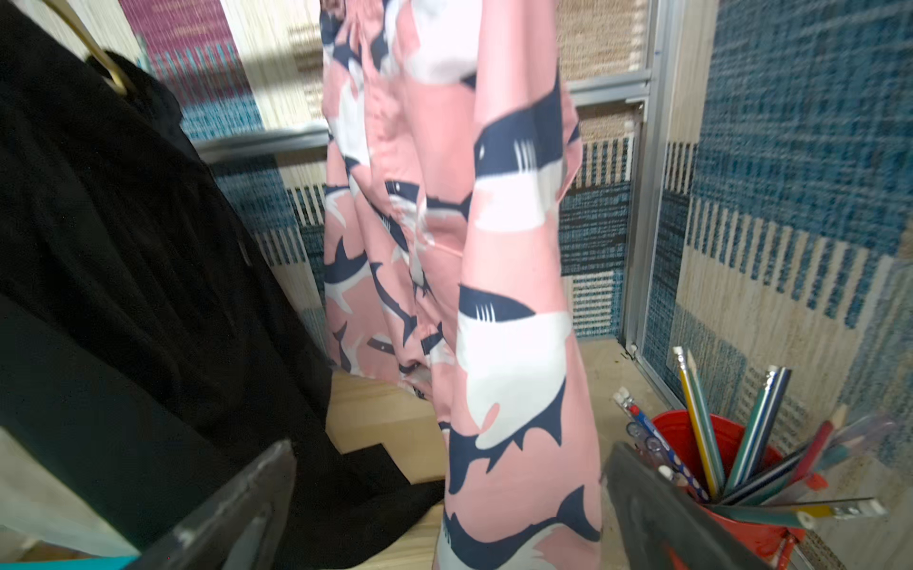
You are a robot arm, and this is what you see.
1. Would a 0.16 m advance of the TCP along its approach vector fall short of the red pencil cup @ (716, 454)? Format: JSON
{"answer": false}
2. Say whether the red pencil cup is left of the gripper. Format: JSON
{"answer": false}
